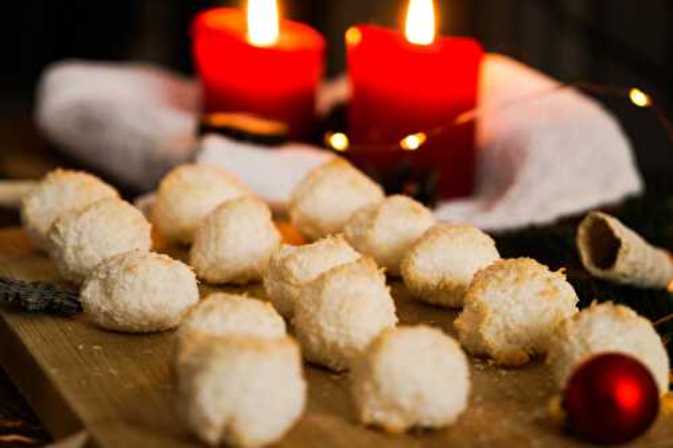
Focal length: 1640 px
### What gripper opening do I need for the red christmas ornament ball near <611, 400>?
about 3.1 cm

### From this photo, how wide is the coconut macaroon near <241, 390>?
about 4.0 cm

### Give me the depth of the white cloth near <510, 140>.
about 93.1 cm

